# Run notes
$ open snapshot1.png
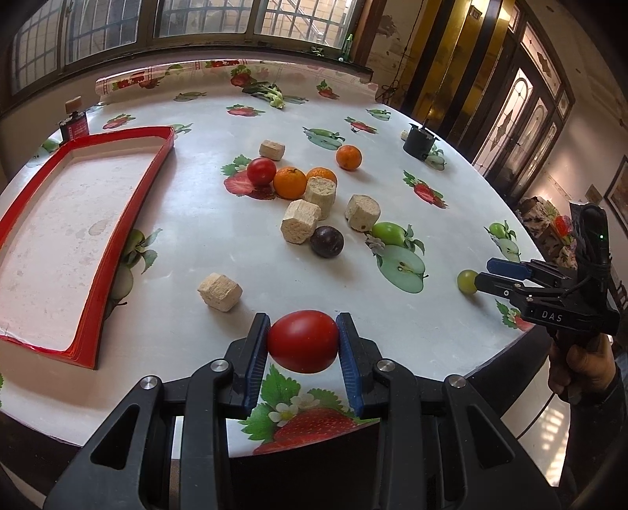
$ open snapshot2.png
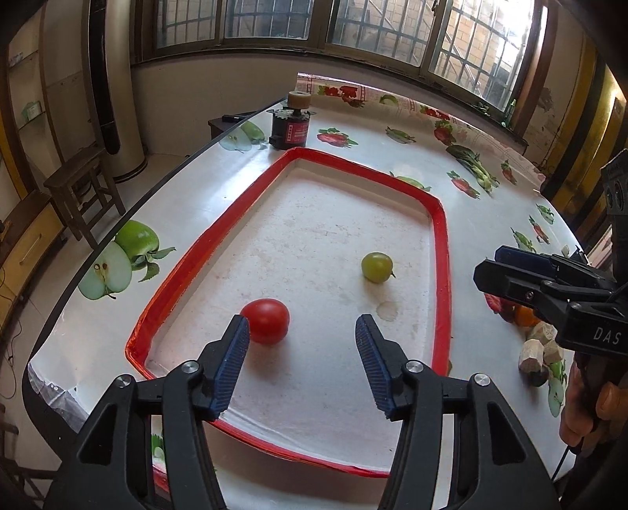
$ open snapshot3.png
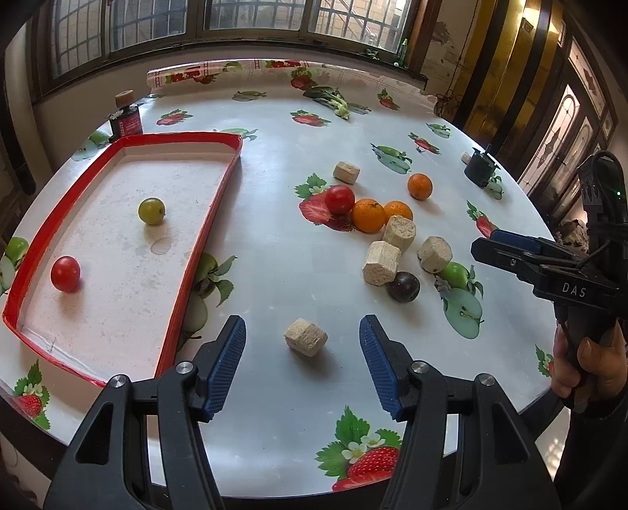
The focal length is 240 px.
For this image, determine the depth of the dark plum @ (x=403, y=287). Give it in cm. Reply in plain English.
From where the picture was taken, the dark plum @ (x=403, y=287) is about 18.0 cm away.
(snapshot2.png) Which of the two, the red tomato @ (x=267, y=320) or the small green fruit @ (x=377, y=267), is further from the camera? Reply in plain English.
From the camera's viewpoint, the farther of the red tomato @ (x=267, y=320) and the small green fruit @ (x=377, y=267) is the small green fruit.
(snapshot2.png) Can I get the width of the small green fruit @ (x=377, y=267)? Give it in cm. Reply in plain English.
The small green fruit @ (x=377, y=267) measures 2.8 cm across.
